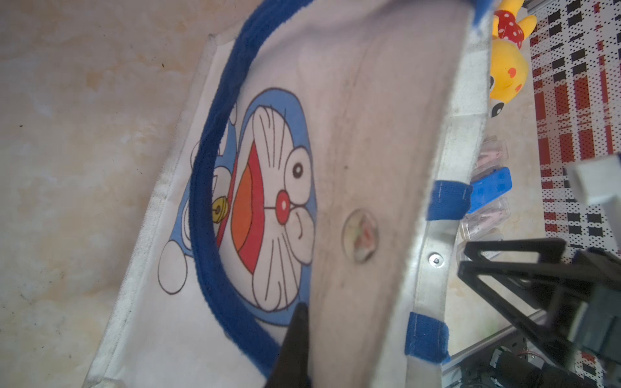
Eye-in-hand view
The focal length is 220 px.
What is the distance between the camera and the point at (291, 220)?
It's about 4.3 in away.
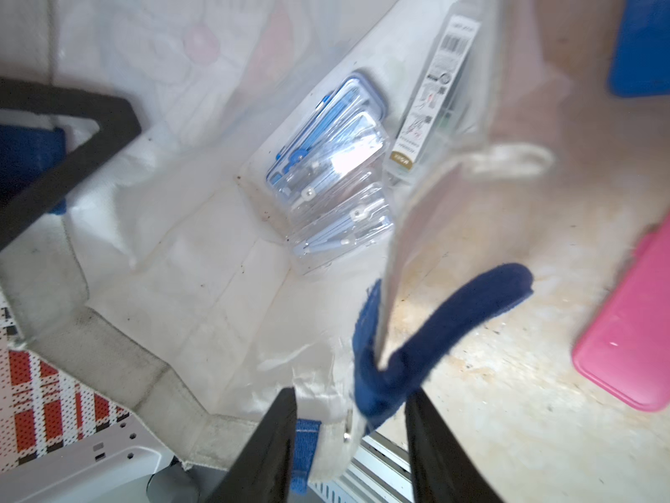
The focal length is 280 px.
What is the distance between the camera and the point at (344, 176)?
It's about 11.2 in away.
